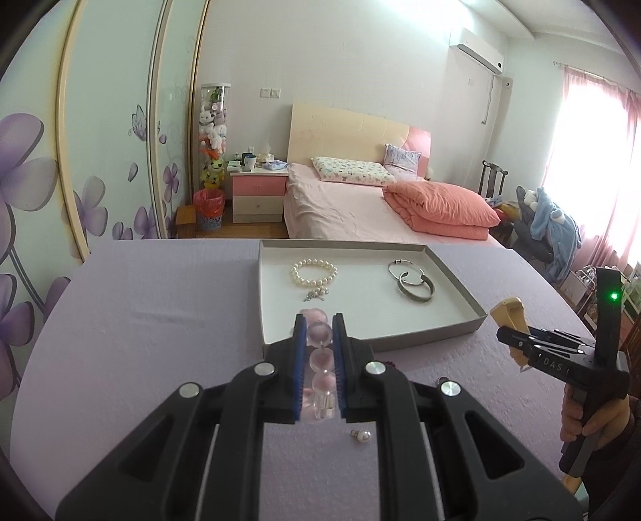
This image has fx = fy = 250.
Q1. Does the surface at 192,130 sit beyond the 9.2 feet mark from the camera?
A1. No.

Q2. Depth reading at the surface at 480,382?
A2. About 0.8 feet.

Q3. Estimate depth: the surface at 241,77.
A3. About 5.2 feet.

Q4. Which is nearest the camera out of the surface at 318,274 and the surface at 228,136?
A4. The surface at 318,274.

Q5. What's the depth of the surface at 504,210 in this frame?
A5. About 6.4 feet.

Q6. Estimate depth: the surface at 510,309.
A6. About 0.7 feet.

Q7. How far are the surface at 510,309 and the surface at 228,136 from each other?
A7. About 7.4 feet.

